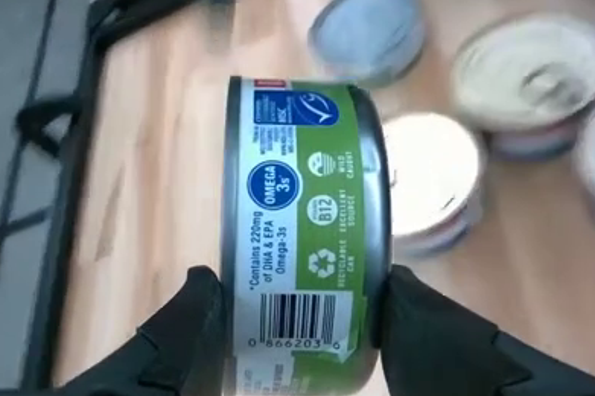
How much jaw opening does the label located at <300, 300> require?

25 mm.

Need depth of the blue-and-red labelled tin located at <533, 69> from the camera.

288 mm.

How wide is the blue-and-red labelled tin located at <533, 69>, for grasping purposes?

83 mm.

Depth estimate for the label located at <300, 300>, please.

100 mm.

Looking at this picture, how long is the label located at <300, 300>?

72 mm.

